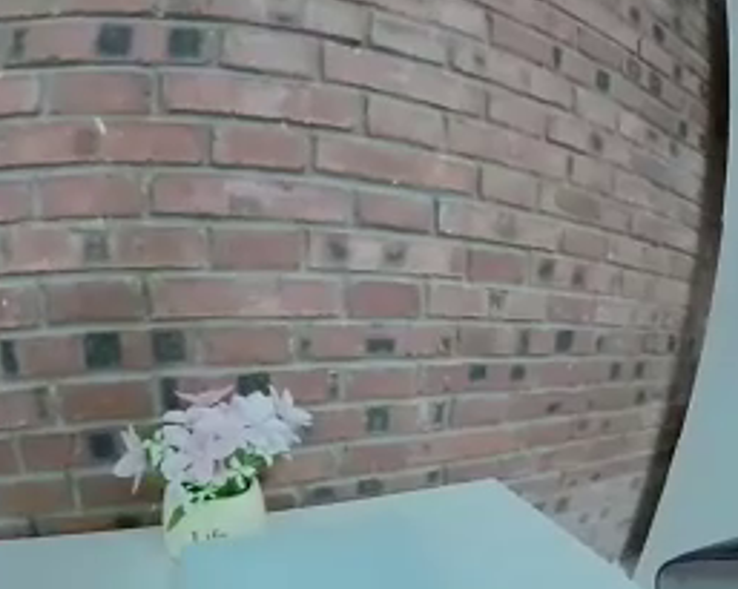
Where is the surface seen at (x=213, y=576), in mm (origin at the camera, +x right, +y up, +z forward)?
(-138, -234, 306)

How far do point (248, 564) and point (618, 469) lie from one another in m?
0.881

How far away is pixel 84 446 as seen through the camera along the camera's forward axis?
44.4 cm

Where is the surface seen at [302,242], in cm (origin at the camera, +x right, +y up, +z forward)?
(-7.9, 6.4, 53.8)

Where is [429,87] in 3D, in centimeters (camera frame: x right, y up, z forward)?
(7.8, 28.0, 58.7)

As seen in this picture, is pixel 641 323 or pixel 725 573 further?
pixel 641 323

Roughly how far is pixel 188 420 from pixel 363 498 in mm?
324

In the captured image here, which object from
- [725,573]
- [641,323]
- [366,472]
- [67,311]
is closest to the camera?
[725,573]

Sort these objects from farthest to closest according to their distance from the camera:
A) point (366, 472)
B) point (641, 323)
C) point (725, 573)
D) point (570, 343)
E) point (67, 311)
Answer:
point (641, 323) > point (570, 343) > point (366, 472) > point (67, 311) > point (725, 573)

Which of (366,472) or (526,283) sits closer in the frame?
(366,472)

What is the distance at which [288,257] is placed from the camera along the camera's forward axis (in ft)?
1.748

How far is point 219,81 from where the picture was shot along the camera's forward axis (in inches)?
19.16

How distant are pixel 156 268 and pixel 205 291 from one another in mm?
61

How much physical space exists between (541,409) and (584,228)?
0.325 metres

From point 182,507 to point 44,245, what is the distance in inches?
12.62

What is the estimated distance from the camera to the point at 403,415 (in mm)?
612

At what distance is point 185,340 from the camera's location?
0.490 m

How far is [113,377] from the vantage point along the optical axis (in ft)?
1.501

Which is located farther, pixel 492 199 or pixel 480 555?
pixel 492 199

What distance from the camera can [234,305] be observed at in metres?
0.510

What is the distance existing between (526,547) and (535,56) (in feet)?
2.347

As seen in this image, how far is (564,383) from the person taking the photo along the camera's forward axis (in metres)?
0.740

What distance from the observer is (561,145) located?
0.685 m
